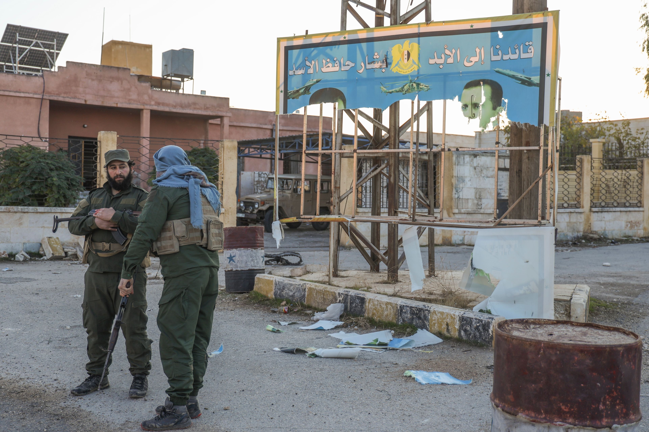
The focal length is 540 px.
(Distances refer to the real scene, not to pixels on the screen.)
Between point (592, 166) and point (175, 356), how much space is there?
1629cm

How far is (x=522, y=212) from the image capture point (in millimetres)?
5766

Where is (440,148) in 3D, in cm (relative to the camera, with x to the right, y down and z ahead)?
(115, -67, 539)

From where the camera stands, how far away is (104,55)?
21984 millimetres

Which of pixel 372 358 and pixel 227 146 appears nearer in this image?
pixel 372 358

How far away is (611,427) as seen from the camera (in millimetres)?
2031

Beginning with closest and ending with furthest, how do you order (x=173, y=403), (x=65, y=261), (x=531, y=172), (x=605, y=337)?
(x=605, y=337)
(x=173, y=403)
(x=531, y=172)
(x=65, y=261)

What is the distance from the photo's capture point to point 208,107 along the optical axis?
20188mm

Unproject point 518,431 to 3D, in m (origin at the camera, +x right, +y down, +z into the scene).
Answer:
(0.78, 0.87, 2.18)

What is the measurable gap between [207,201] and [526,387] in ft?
6.87

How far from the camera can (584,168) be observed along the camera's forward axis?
51.2ft

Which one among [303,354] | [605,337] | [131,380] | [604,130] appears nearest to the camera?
[605,337]

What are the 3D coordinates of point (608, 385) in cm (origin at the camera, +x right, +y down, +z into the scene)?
(106, 64, 202)

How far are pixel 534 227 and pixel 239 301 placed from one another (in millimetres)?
3648

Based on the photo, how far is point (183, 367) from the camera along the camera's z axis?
307 centimetres

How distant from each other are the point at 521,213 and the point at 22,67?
70.3ft

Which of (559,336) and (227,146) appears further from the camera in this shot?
(227,146)

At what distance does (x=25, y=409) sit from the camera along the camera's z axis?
3.26m

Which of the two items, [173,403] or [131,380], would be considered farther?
[131,380]

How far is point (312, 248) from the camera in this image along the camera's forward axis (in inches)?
510

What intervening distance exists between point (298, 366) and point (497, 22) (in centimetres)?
378

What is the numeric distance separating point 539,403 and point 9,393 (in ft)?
10.7

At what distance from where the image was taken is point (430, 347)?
470cm
